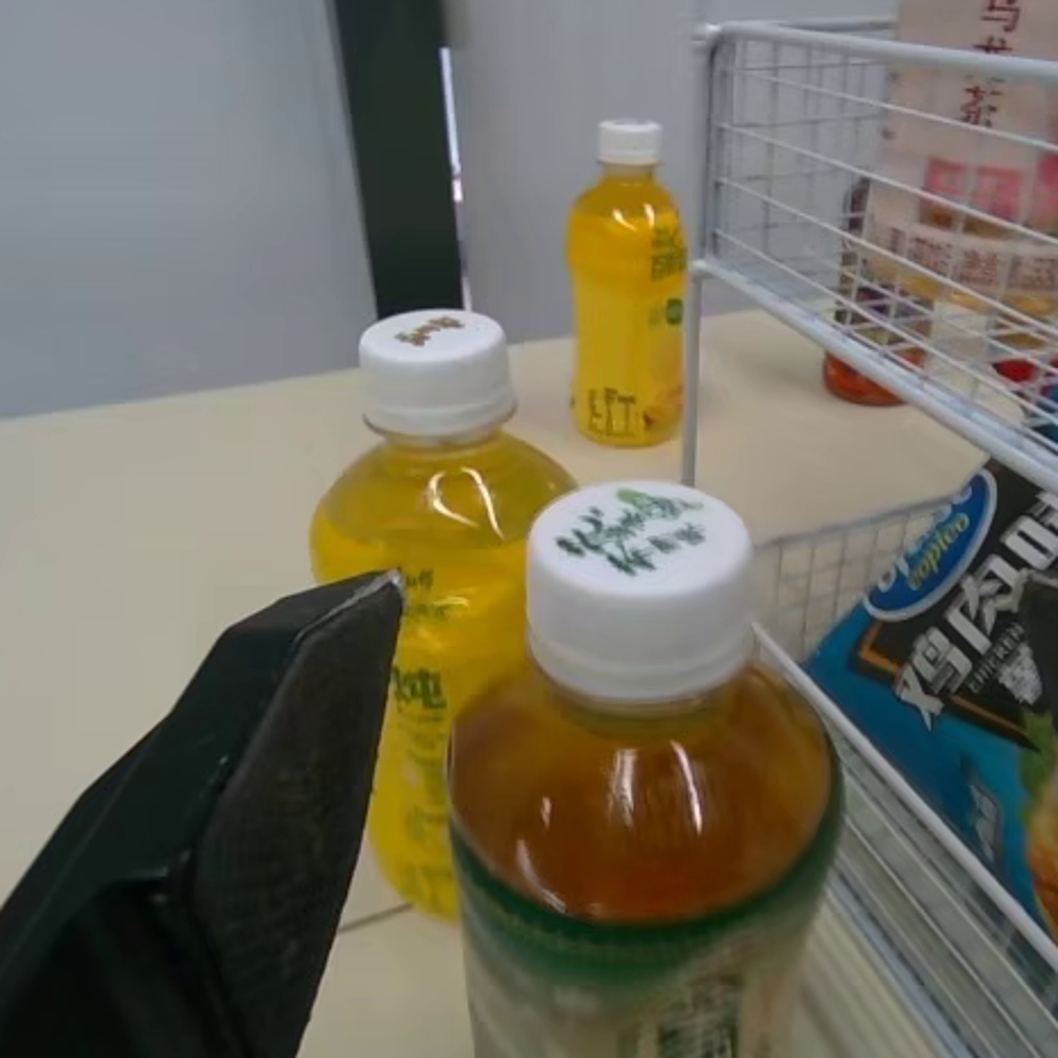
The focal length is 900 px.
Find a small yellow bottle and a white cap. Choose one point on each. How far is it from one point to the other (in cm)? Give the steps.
Small yellow bottle: pixel (645, 784), depth ≈ 12.3 cm
White cap: pixel (641, 609), depth ≈ 10.8 cm
Offset in the image plane ≈ 2.6 cm
Depth offset = 12.3 − 10.8 = 1.5 cm
Distance = √(offset in the image plane² + depth offset²) = √(2.6² + 1.5²) = 3.0 cm
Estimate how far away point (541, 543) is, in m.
0.116
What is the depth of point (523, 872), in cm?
12.3
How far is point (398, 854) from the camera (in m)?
0.233
